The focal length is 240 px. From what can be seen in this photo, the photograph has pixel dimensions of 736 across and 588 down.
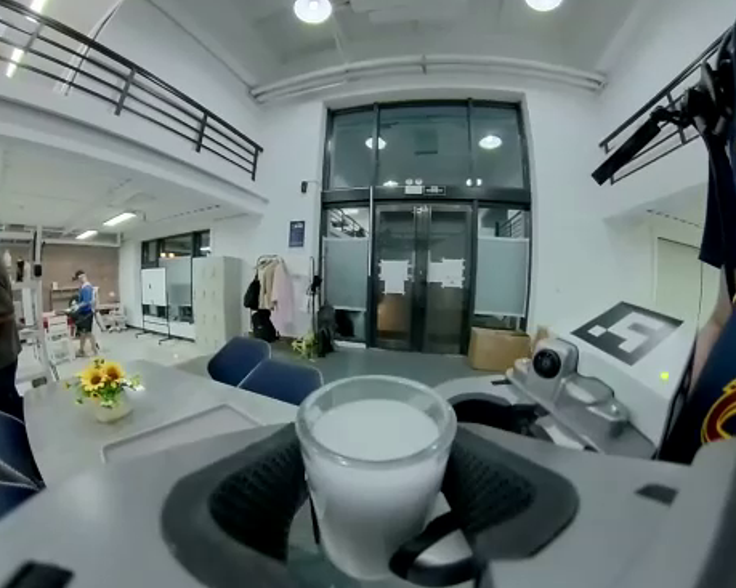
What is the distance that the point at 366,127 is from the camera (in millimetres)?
4154

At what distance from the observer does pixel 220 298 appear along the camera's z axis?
402.8 cm

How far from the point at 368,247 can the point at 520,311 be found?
2807 mm

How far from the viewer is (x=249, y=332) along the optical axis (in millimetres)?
4355

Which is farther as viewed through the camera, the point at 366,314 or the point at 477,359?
the point at 366,314

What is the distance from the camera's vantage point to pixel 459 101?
12.321ft

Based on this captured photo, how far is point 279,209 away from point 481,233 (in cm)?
354.5

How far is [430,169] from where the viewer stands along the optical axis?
3.92 m

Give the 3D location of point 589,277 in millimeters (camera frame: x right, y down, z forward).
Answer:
(3450, -302, 2980)

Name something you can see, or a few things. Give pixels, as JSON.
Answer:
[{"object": "cup", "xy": [374, 470]}]

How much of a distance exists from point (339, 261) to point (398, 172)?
1.92 meters

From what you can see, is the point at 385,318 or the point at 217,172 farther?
the point at 385,318

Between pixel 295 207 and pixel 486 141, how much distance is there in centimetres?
360.0

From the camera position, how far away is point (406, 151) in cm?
401.8

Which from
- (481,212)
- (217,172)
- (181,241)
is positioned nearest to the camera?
(217,172)

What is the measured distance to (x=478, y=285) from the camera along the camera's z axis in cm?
374.6

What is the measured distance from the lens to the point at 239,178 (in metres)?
3.49

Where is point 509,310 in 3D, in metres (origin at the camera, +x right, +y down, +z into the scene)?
(2.345, 0.247, 3.661)
